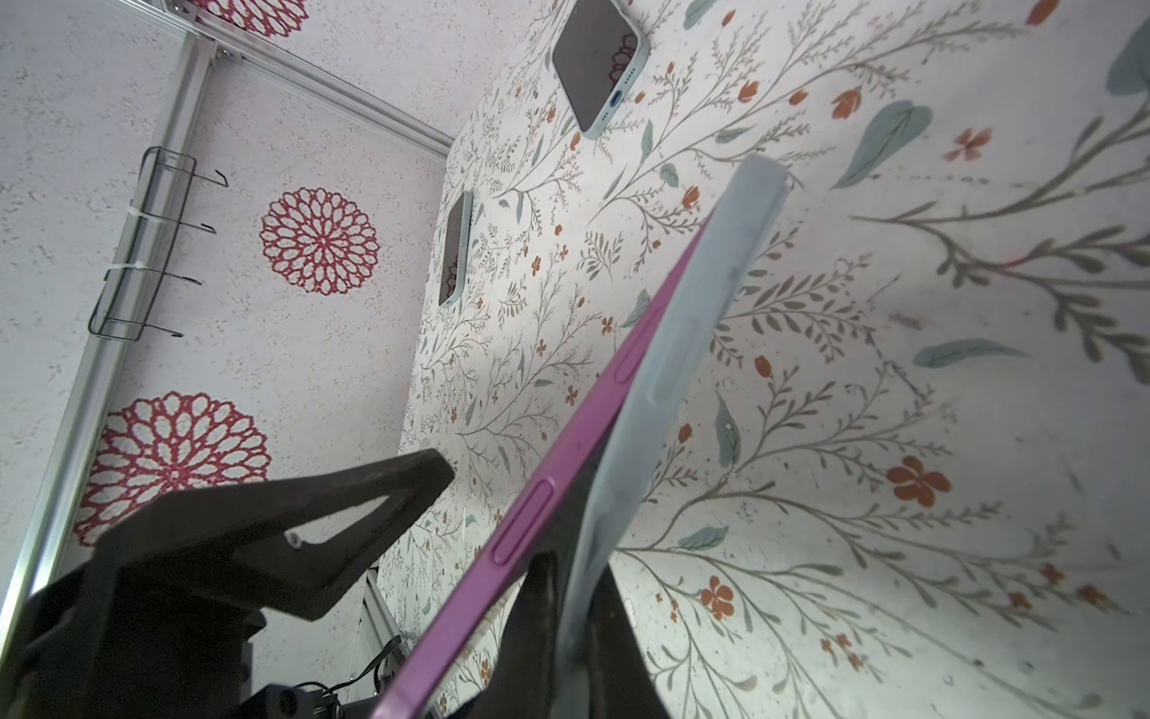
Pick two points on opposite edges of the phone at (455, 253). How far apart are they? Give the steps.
True size ≈ 15.3 cm
Edges: (451, 302), (460, 194)
Size in pixels = √((460 - 451)² + (302 - 194)²) = 108 px
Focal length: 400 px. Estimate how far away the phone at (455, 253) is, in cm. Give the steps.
Depth = focal length × true size / size in pixels = 400 × 15.3 / 108 = 56.7 cm
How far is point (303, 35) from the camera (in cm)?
60.9
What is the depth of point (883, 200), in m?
0.147
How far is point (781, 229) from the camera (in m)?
0.178
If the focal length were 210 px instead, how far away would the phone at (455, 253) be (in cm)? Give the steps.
Depth = focal length × true size / size in pixels = 210 × 15.3 / 108 = 29.8 cm
